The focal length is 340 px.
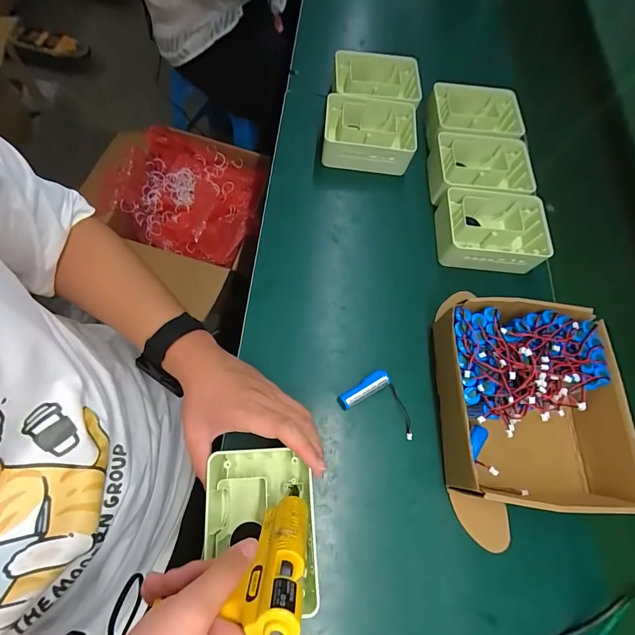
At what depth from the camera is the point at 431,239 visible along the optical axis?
0.544 meters

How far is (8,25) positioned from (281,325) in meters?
1.624

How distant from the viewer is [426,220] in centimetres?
55.7

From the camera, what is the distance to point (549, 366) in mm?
369

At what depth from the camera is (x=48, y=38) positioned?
147.9 cm

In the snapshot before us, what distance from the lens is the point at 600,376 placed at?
390 millimetres

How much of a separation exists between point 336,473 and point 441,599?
15.8 cm

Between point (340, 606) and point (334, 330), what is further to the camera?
point (334, 330)

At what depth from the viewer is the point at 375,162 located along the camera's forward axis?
1.797ft

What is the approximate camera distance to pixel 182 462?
0.455 metres

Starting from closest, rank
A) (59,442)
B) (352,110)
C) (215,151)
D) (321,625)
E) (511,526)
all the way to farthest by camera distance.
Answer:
(59,442) < (321,625) < (511,526) < (352,110) < (215,151)

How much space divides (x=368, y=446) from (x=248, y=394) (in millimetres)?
161

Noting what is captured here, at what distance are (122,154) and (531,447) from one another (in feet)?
3.770

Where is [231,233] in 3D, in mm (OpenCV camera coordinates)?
(-242, -233, 942)

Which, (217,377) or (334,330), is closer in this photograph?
(217,377)

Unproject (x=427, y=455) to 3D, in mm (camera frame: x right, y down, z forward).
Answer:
(130, 165, 404)

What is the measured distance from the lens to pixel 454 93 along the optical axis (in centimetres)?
60.3

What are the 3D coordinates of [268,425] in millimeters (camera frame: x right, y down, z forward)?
(-47, 103, 314)

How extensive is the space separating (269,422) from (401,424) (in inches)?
7.06

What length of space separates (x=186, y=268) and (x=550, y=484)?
863 mm

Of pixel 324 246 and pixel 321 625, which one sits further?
pixel 324 246

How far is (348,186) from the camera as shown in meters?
0.581

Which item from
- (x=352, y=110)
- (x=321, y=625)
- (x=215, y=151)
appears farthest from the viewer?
(x=215, y=151)
